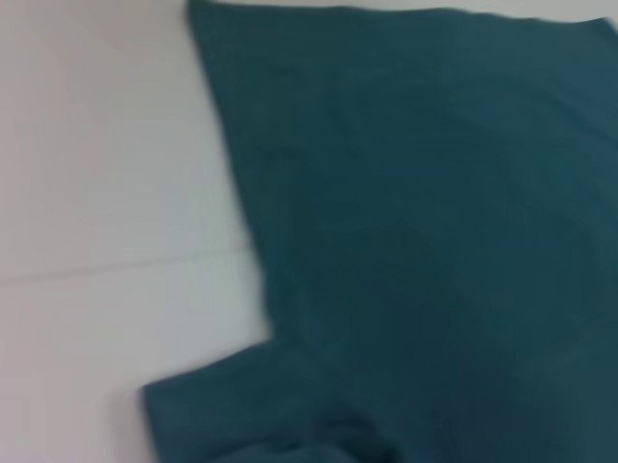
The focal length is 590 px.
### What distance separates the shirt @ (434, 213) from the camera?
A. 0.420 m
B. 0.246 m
A

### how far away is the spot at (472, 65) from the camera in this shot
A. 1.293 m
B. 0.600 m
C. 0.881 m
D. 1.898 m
B

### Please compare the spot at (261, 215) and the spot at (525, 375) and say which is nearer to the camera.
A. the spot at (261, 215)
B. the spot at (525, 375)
B

